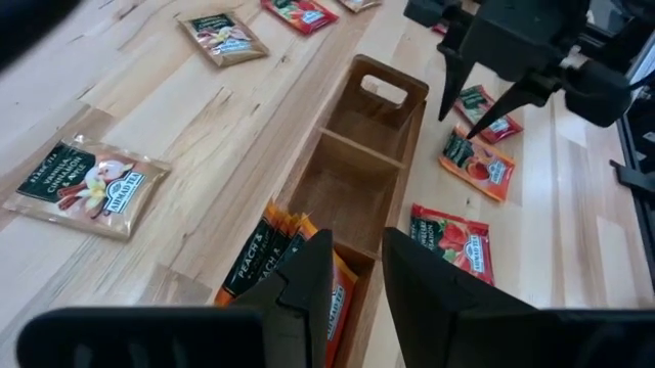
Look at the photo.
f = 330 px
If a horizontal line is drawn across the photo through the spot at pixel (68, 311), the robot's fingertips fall above it.
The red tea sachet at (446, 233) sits 19.5cm from the gripper's fingertips.
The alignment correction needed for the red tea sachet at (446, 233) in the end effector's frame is 8.9cm to the right and 7.8cm down.
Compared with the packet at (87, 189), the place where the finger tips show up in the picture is lower.
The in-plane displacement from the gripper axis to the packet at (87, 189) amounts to 17.3cm to the left and 2.2cm down.
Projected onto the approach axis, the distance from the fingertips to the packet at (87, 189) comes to 11.0cm.
